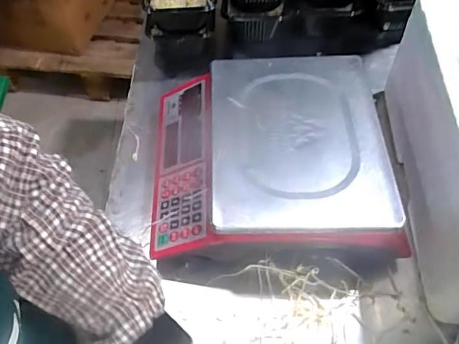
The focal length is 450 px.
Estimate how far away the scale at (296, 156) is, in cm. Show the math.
Endpoints: (151, 200), (402, 200)
True size ≈ 34.6 cm
Apparent size = 402 − 151 = 251 px
Depth = focal length × true size / apparent size = 450 × 34.6 / 251 = 62.0 cm
